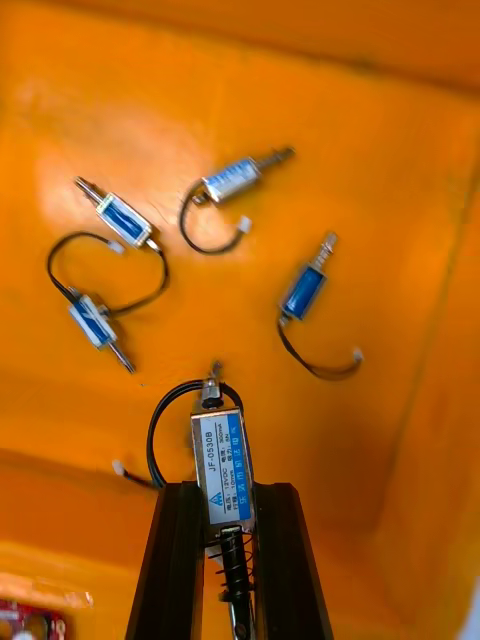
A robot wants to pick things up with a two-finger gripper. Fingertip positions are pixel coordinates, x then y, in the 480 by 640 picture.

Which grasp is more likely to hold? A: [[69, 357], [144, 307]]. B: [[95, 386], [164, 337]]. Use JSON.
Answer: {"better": "A", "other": "slips"}

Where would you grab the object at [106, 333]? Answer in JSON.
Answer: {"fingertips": [[75, 339], [124, 303]]}

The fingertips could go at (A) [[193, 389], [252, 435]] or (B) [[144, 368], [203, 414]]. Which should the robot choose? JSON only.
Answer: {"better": "B", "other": "finger_hits_object"}

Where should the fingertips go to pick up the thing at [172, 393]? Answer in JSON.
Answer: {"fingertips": [[148, 381], [189, 412]]}

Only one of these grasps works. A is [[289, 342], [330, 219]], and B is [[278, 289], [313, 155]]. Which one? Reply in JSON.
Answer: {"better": "A", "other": "finger_hits_object"}

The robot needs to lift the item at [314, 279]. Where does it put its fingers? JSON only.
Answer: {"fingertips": [[264, 290], [334, 304]]}

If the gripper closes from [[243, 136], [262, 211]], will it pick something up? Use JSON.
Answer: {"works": true}

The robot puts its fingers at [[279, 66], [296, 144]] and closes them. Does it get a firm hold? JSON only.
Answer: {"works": false, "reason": "misses"}

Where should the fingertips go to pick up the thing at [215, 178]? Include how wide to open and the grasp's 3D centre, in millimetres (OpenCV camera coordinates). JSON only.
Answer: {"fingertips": [[229, 148], [257, 206]], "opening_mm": 36, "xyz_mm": [7, -75, 221]}

